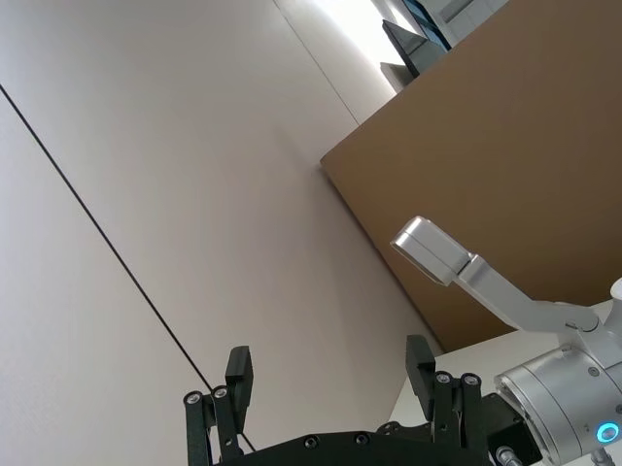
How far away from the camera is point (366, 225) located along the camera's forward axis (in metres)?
0.936

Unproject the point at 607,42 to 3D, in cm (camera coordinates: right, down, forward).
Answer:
(48.3, -30.3, 62.1)

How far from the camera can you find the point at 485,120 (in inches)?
29.08

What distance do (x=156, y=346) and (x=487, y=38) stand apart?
2.452 ft

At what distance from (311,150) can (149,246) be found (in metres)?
0.514

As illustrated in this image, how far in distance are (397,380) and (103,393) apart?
581 millimetres

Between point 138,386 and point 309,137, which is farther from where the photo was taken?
point 309,137

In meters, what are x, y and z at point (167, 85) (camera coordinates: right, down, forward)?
(-0.260, -0.254, 0.683)

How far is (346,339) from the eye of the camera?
754 mm

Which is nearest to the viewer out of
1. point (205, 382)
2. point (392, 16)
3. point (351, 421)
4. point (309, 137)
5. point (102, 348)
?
point (102, 348)

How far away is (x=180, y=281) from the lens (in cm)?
55.7

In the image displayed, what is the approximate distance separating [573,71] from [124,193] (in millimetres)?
759

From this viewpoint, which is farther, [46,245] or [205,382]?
[205,382]

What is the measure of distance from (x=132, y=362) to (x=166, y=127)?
1.252 ft

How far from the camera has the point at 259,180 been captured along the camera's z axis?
2.515 ft

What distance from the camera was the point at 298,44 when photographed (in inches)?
44.91

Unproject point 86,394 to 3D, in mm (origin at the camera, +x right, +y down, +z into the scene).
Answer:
(-243, 181, 409)

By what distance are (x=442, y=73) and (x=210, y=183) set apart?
49.4 centimetres

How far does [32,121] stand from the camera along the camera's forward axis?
490 millimetres

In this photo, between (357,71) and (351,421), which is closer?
(351,421)

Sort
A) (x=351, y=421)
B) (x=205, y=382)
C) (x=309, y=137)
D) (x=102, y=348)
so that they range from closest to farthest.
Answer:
1. (x=102, y=348)
2. (x=205, y=382)
3. (x=351, y=421)
4. (x=309, y=137)

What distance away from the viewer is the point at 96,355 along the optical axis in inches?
17.08

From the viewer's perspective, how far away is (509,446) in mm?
215
